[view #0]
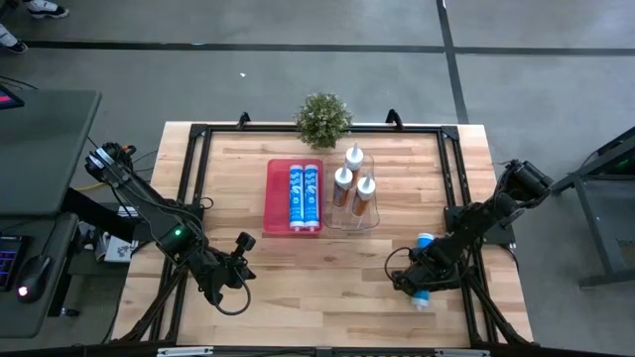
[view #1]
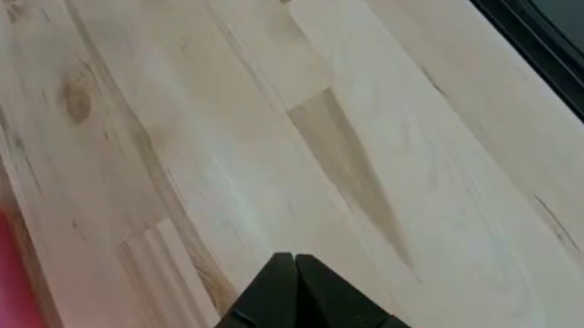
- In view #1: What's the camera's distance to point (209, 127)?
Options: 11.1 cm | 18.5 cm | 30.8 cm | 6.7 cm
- 30.8 cm
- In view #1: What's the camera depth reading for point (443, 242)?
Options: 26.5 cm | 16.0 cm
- 26.5 cm
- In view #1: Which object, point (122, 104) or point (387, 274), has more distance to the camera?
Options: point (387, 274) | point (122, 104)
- point (122, 104)
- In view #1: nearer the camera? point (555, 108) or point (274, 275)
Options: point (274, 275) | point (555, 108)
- point (274, 275)
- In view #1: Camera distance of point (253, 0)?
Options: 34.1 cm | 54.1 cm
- 34.1 cm
